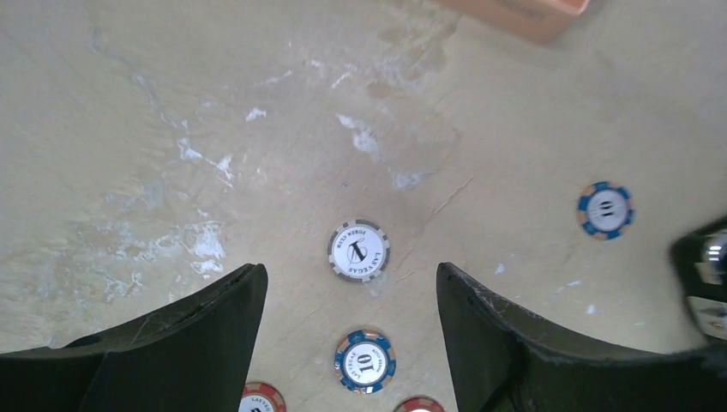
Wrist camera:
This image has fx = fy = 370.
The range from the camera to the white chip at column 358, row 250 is 9.3 inches.
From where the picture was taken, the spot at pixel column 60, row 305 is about 9.0 inches away.
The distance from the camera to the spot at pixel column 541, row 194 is 9.9 inches.
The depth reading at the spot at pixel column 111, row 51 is 9.1 inches.
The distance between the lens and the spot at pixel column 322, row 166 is 9.4 inches.
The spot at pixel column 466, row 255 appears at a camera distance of 9.7 inches.
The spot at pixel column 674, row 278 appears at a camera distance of 10.1 inches.
